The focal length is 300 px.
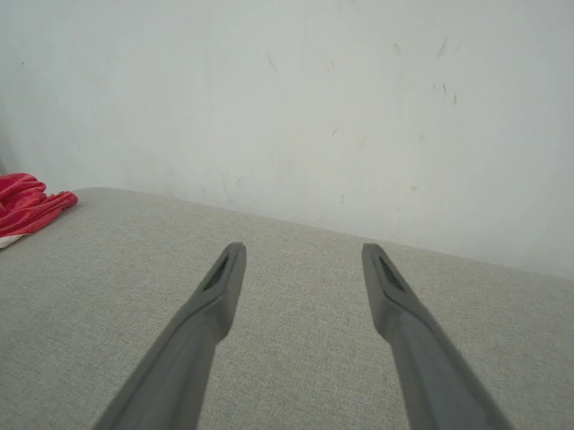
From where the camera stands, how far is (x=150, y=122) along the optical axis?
65.1 cm

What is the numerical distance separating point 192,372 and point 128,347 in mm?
233

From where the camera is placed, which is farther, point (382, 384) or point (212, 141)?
point (212, 141)

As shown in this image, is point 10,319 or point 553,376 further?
point 10,319

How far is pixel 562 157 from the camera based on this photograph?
402 millimetres

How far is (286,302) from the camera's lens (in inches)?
11.82

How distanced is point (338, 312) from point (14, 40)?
3.074 ft

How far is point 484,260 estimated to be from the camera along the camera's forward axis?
519 millimetres

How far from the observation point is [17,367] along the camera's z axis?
0.24 meters

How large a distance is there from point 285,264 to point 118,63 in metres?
0.56

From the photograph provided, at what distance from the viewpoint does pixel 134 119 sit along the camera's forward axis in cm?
66.3

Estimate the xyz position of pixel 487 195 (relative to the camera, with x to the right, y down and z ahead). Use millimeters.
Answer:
(330, -32, 467)

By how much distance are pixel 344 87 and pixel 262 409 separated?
1.462 ft

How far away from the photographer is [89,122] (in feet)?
2.36

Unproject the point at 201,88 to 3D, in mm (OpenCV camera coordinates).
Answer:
(-162, -241, 568)

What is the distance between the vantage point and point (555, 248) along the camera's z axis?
46.6 centimetres

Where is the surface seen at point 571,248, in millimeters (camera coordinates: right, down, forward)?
(477, 57, 456)

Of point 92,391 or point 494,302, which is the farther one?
point 494,302

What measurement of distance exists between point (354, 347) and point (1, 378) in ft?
0.94

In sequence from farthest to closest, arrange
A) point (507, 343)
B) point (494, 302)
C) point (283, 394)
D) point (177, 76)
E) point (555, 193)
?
point (177, 76)
point (555, 193)
point (494, 302)
point (507, 343)
point (283, 394)

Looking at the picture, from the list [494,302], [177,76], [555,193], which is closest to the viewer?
[494,302]

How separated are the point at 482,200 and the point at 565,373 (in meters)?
0.30

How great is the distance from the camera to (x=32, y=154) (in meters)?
0.87
